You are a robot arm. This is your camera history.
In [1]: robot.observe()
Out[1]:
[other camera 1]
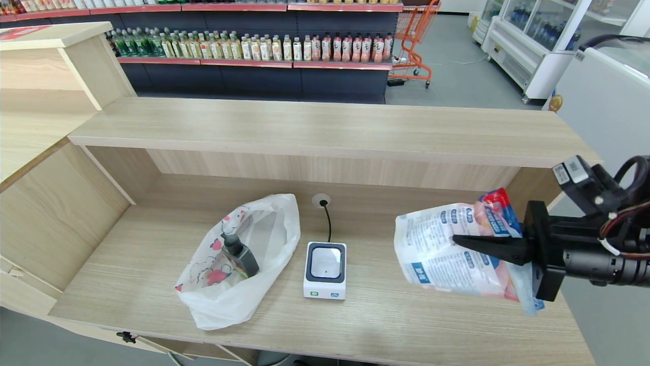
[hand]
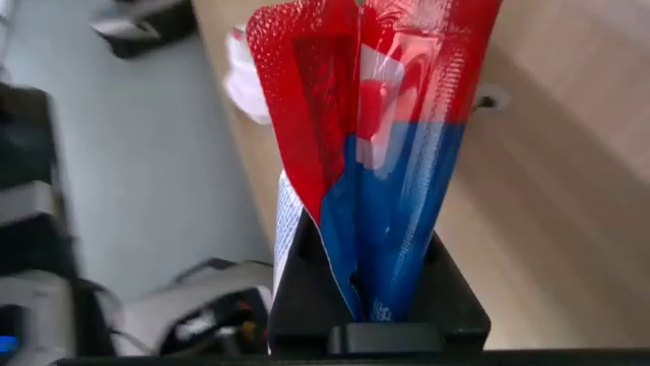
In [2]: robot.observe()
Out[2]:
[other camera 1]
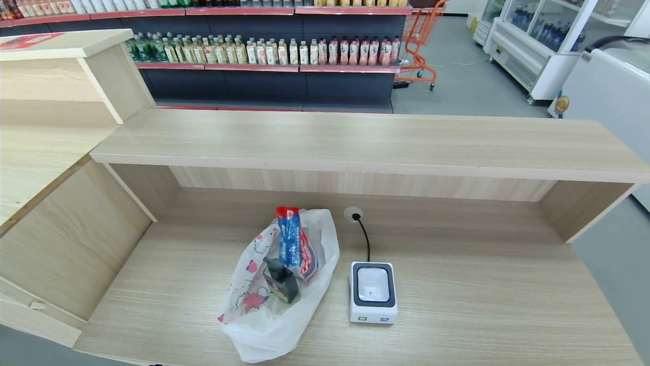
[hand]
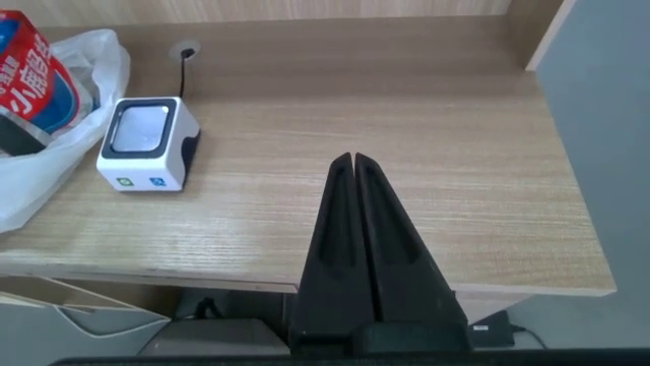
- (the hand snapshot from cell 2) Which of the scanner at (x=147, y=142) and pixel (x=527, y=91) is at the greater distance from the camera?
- It's pixel (x=527, y=91).
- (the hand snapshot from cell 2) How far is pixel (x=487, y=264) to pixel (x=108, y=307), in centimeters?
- Straight line: 115.8 centimetres.
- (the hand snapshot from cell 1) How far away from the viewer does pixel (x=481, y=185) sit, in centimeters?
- The camera is 45.4 centimetres from pixel (x=481, y=185).
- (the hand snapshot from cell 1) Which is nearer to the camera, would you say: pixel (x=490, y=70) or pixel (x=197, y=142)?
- Pixel (x=490, y=70) is closer to the camera.
